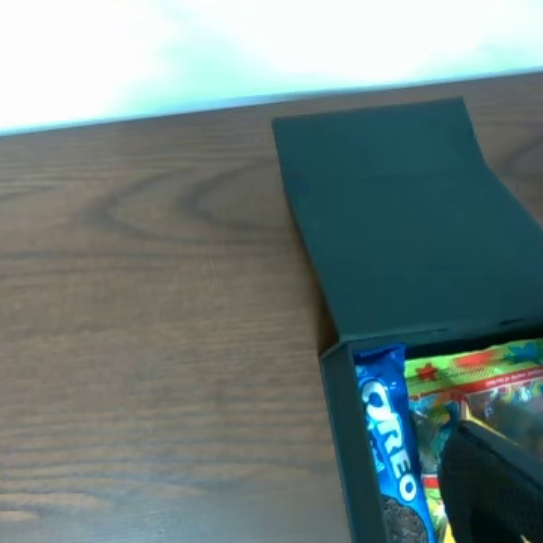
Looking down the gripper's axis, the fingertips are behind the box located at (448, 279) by 27 centimeters.
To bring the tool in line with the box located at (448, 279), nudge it right.
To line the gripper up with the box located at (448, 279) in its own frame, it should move 18 centimeters right and 10 centimeters down.
